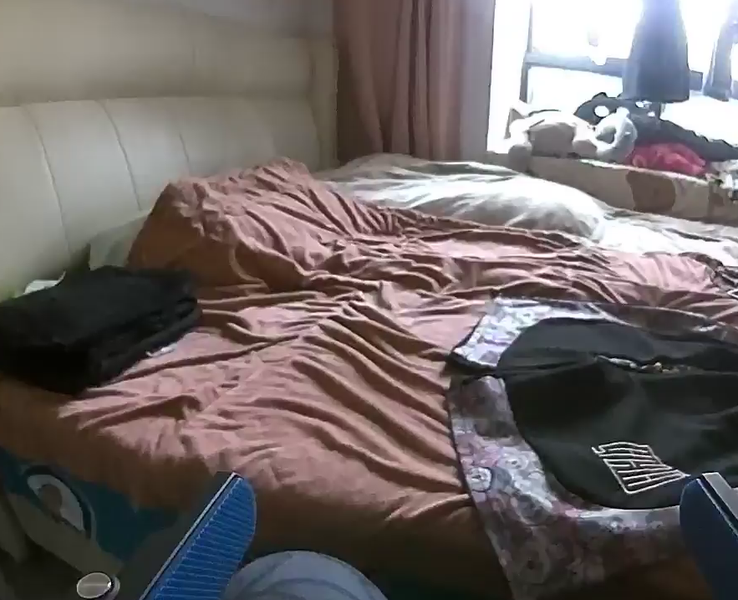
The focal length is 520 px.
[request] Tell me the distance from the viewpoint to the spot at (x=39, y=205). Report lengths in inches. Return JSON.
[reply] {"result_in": 32.4}
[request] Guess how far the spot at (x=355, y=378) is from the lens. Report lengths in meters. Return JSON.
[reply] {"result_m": 0.611}
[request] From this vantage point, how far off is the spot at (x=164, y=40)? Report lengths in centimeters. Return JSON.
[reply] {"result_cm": 114.1}
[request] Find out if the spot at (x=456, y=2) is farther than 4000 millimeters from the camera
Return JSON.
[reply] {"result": false}
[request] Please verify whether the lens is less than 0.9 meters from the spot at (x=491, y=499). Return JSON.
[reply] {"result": true}
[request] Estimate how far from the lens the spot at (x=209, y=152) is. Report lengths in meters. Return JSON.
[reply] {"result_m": 1.315}
